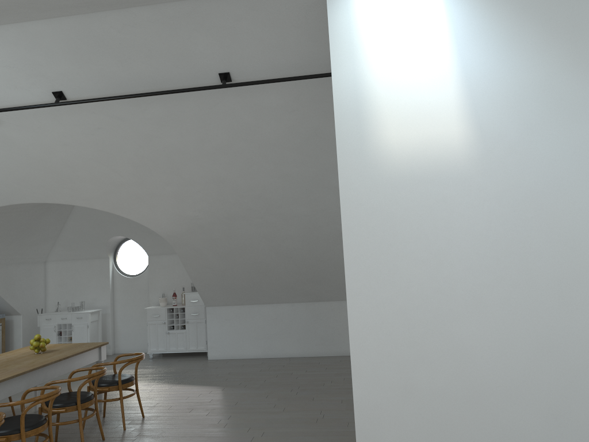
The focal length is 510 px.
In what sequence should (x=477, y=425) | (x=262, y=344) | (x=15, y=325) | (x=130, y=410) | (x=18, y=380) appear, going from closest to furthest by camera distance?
(x=477, y=425), (x=18, y=380), (x=130, y=410), (x=262, y=344), (x=15, y=325)

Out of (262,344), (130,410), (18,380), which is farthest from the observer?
(262,344)

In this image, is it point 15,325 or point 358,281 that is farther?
point 15,325

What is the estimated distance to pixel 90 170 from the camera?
6493mm

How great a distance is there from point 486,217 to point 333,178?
10.1 feet

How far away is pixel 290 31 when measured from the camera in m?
4.93

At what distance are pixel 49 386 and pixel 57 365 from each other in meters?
0.90

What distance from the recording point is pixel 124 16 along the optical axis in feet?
16.1

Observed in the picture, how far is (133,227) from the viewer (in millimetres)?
9429

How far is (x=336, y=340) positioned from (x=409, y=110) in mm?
5754

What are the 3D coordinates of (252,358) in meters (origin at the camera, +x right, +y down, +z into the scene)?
(-0.73, 2.62, 8.76)

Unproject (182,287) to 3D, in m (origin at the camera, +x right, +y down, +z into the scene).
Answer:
(-2.15, 1.57, 9.79)

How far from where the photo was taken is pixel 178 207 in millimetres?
6970

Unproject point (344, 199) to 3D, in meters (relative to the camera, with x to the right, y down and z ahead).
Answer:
(0.36, -0.04, 3.65)

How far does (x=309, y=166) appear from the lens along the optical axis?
20.6 ft

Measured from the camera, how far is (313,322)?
865 centimetres

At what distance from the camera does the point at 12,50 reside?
5222mm

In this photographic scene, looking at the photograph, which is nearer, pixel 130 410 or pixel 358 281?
pixel 358 281

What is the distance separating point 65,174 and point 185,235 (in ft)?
5.93

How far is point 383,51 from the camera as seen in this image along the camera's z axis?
12.1 ft

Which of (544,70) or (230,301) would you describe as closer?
(544,70)

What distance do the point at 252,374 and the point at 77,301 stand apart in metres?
4.51

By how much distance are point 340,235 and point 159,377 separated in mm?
3499
